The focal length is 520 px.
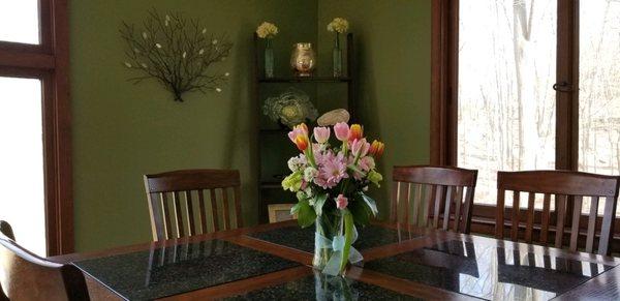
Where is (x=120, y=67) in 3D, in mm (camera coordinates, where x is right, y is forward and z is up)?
(-986, 2699, 430)

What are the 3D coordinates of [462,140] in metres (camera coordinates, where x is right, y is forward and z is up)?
(0.85, 2.88, 0.06)

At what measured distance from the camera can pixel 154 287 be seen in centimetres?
119

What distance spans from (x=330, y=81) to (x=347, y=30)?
1.22 feet

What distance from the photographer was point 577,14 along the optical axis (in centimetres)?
242

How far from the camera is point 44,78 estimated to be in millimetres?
2488

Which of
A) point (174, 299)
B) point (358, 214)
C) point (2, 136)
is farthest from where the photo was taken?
point (2, 136)

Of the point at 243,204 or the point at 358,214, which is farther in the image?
the point at 243,204

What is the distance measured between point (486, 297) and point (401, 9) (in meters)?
2.26

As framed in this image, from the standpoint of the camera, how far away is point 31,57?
2402 millimetres

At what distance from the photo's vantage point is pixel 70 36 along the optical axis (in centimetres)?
252

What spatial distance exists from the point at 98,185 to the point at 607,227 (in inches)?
88.3

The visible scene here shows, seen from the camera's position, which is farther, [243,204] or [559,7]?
[243,204]

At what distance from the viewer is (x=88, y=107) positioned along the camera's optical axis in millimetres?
2594

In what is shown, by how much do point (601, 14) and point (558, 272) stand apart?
1.56 m

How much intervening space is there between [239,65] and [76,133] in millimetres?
1042

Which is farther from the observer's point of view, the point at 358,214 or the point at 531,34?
the point at 531,34

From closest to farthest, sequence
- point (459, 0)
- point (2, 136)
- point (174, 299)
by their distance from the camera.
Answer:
point (174, 299)
point (2, 136)
point (459, 0)

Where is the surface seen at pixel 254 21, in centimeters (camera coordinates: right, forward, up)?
(-35, 324, 81)

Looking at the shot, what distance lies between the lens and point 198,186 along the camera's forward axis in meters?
1.98

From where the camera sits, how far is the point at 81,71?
257cm

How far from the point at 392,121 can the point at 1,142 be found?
207 cm

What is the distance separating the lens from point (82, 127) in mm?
2570
